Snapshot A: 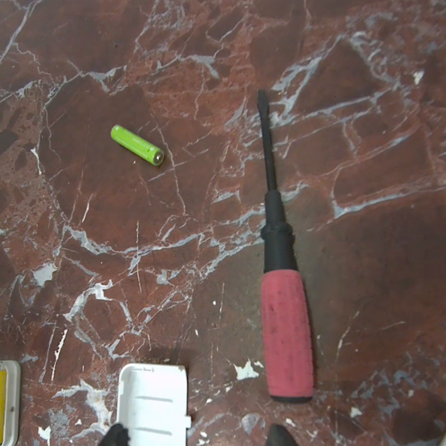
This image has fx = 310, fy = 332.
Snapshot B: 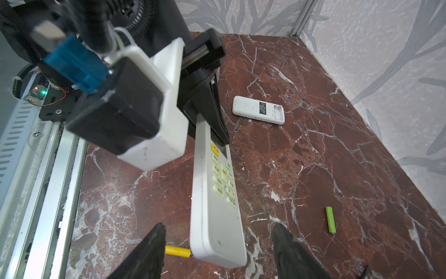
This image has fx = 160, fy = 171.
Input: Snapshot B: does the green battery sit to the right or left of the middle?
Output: Right
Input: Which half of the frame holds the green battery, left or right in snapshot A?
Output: Left
